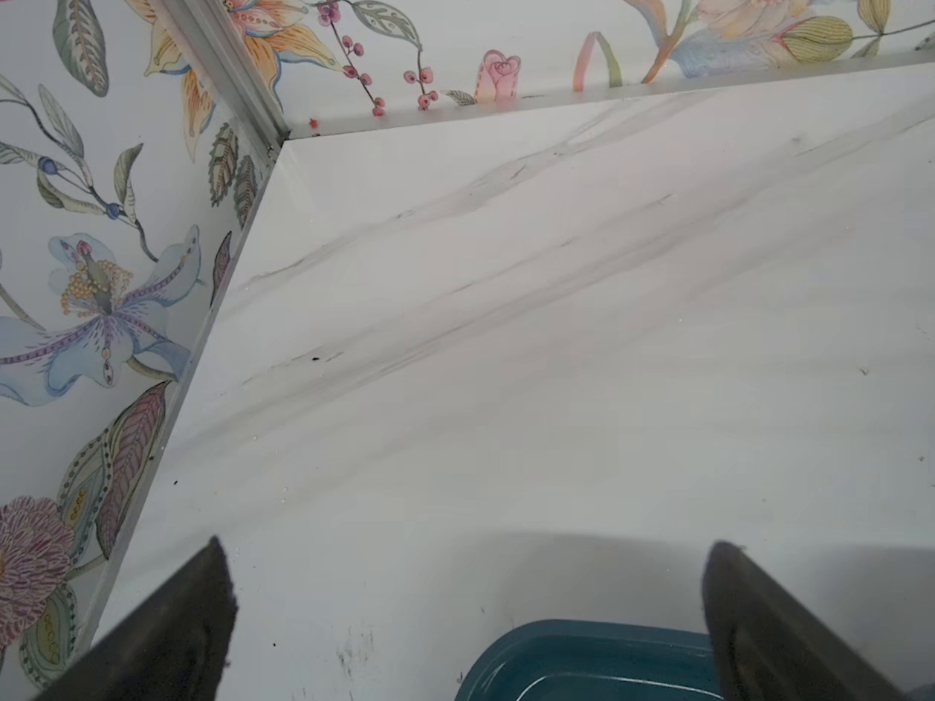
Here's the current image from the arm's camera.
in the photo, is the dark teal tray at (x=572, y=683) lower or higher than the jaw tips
lower
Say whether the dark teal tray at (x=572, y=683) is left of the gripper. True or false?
false
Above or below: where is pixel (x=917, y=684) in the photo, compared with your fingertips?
below
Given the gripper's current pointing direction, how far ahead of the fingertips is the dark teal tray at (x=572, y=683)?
3.3in
